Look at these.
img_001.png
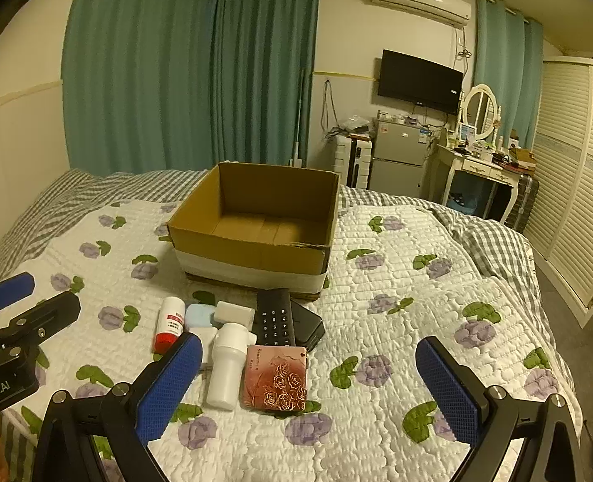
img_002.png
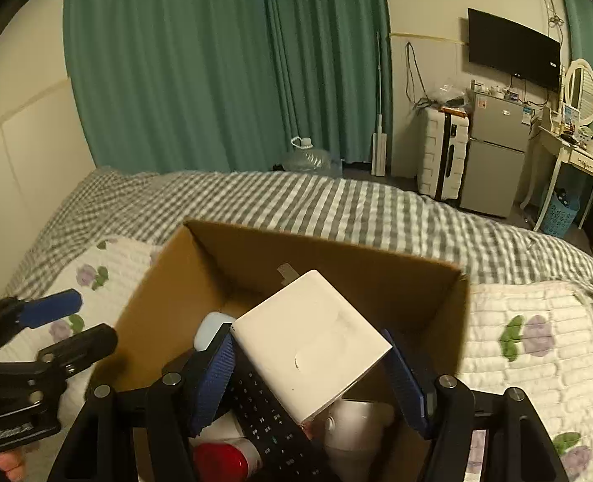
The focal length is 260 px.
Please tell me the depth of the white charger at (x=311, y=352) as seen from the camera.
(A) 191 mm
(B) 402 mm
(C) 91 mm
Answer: C
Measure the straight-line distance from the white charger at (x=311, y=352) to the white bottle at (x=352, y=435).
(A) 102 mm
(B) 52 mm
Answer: A
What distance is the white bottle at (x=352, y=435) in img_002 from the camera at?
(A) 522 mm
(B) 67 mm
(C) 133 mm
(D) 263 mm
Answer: C
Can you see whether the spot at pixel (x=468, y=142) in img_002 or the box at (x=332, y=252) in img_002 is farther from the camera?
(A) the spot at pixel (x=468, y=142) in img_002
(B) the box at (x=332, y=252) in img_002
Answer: A
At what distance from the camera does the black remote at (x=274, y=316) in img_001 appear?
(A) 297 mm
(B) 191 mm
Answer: A
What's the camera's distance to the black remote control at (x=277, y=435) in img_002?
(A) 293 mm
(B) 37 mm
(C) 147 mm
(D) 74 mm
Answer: C
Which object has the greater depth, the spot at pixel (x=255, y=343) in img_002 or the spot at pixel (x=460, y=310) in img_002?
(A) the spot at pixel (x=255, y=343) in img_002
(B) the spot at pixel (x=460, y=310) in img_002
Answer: B
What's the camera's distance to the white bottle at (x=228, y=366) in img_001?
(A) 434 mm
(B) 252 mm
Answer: B
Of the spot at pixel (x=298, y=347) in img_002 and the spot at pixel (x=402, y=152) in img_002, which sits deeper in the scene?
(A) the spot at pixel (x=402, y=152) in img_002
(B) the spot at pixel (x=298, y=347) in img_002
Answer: A
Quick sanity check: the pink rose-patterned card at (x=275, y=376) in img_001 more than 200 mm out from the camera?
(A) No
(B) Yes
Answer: B
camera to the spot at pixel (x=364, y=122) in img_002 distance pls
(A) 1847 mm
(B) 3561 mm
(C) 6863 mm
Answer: A
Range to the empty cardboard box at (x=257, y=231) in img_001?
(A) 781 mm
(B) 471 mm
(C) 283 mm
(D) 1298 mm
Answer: B
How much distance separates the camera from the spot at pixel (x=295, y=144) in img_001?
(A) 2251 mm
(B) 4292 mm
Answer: A
